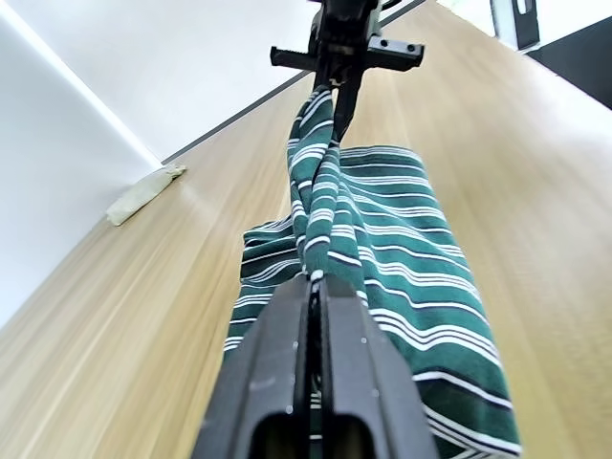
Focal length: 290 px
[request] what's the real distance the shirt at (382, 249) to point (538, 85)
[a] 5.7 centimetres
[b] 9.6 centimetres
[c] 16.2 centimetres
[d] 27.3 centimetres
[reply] d
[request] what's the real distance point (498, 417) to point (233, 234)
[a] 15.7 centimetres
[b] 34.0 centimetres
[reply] b
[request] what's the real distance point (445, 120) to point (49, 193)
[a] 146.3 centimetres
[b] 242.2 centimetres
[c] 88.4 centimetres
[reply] c
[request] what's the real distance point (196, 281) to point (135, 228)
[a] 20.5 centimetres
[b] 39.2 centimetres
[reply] b
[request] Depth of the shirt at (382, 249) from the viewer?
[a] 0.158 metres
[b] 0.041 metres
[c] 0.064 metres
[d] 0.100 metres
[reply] a
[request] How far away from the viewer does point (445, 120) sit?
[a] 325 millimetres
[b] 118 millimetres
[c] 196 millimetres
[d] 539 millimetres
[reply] a
